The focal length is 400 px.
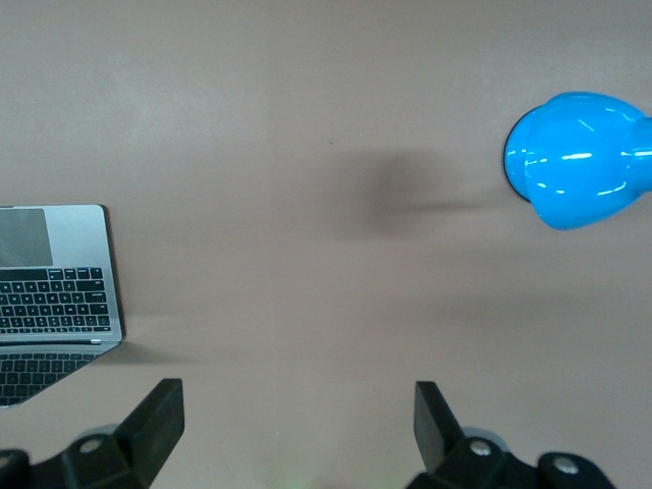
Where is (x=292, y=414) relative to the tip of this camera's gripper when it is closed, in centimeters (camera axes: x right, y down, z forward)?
(-4.6, 21.0, 46.7)

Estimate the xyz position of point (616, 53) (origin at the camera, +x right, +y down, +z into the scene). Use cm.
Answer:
(38.4, -25.7, 52.1)

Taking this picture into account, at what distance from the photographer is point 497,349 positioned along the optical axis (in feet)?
2.00

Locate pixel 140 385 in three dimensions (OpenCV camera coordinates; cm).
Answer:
(-29.8, 22.1, 62.0)

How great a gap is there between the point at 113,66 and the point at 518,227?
1.979ft

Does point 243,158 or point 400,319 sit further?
point 400,319

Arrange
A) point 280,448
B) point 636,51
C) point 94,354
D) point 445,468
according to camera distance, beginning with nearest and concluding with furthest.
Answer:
point 445,468 → point 636,51 → point 94,354 → point 280,448

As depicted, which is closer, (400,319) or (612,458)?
(400,319)

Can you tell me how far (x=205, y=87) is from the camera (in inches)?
20.78

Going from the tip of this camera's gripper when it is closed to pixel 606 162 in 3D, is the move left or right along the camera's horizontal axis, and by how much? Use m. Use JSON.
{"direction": "right", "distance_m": 0.226}

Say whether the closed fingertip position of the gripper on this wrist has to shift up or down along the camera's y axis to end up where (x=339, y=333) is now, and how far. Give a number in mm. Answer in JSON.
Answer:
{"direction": "down", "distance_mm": 74}

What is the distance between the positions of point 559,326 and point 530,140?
0.39 metres

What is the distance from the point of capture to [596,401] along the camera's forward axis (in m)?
0.63

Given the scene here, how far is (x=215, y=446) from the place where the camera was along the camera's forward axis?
64.3 cm

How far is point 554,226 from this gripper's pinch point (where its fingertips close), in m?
0.29

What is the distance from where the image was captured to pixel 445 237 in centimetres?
57.2

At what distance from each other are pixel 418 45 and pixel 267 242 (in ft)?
1.11

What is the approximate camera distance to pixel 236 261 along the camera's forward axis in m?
0.58

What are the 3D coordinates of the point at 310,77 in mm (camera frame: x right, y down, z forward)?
(-25, -225, 526)

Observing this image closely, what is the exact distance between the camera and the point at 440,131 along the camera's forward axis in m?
0.54

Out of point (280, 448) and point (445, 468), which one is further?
point (280, 448)

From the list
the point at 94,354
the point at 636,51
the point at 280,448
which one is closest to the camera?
the point at 636,51

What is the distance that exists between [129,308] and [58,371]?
0.12m

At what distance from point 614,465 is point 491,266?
1.360 feet

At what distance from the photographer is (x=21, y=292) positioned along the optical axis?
58.0cm

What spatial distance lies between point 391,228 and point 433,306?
136mm

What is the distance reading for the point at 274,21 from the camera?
51.2cm
